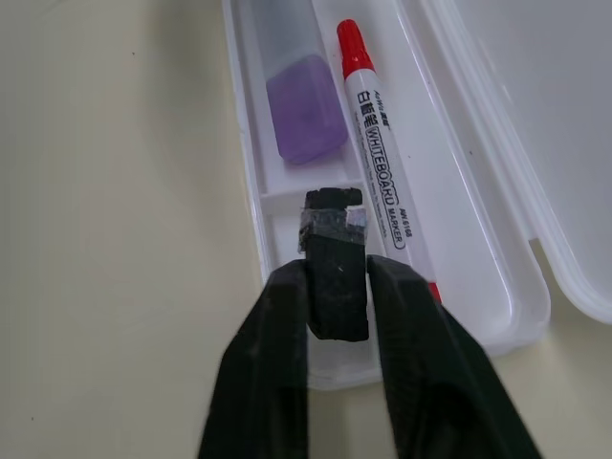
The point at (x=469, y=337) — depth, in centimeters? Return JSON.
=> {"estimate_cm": 7.1}
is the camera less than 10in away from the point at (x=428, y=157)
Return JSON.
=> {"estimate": true}
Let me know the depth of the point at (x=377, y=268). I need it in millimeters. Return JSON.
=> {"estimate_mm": 92}
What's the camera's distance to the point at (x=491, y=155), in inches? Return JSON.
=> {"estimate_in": 5.5}
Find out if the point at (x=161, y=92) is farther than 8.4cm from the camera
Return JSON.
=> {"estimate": true}
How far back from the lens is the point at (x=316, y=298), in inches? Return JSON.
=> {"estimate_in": 3.7}
